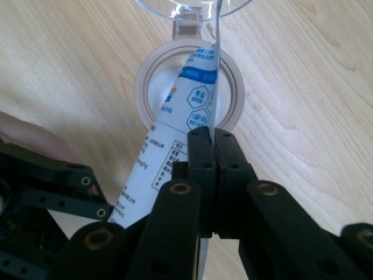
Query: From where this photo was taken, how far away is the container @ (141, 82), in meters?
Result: 0.178
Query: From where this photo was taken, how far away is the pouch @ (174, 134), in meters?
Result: 0.143
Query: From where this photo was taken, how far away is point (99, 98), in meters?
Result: 0.265
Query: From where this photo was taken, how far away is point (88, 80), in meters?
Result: 0.264
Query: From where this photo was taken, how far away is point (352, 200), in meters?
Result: 0.287
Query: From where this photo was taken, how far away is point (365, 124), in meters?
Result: 0.289
